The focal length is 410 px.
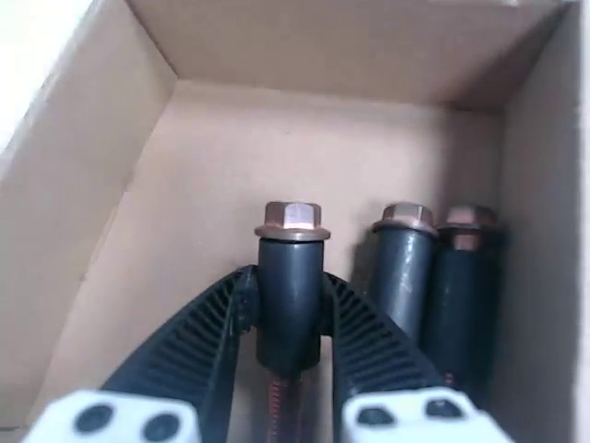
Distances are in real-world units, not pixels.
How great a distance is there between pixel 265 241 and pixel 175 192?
0.288 ft

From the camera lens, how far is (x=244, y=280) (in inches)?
4.90

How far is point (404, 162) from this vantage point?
0.184 meters

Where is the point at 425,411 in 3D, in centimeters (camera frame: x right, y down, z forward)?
(2.2, 3.5, 7.7)

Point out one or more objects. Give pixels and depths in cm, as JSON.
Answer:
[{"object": "cardboard box", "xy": [112, 212], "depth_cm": 19.3}]

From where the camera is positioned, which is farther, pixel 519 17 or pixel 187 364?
pixel 519 17

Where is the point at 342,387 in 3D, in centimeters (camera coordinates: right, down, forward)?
(0.8, 3.4, 8.6)

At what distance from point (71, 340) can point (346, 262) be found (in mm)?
120

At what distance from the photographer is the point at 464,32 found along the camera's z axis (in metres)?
0.151

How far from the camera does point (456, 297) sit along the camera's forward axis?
14.4 centimetres

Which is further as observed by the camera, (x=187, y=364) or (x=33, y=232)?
(x=33, y=232)

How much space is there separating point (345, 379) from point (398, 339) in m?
0.019

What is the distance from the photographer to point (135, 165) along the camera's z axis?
0.668 ft

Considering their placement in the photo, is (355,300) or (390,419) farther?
(355,300)

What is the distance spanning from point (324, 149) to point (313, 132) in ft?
0.037

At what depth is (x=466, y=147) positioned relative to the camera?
18.3 centimetres

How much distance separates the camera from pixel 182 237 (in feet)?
0.610

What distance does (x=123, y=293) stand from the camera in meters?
0.180
